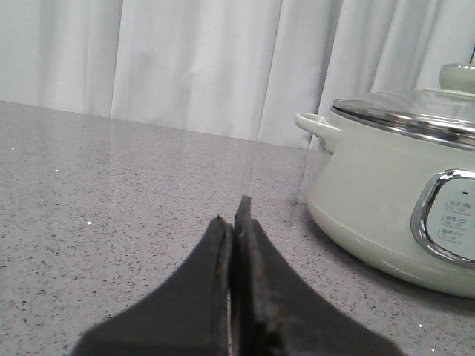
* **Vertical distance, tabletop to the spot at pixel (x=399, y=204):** 3.0 inches.
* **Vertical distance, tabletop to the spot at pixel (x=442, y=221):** 2.9 inches.
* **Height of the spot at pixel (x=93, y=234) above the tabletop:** 0.0 inches.
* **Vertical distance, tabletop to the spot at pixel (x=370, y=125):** 5.1 inches.
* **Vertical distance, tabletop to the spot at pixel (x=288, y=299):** 5.0 inches.
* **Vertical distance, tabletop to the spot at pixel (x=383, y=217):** 2.4 inches.
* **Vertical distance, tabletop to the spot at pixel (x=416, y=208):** 3.1 inches.
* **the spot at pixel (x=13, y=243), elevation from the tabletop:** 0.0 inches.
